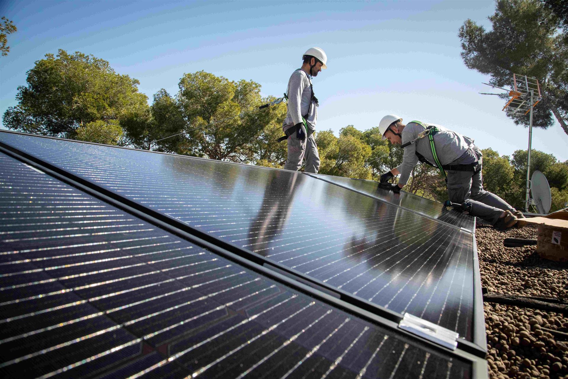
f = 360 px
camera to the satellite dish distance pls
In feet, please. Roughly 15.6 feet.
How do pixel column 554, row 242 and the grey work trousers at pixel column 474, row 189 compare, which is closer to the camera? Pixel column 554, row 242.
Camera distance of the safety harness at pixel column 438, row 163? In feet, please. Roughly 9.1 feet.
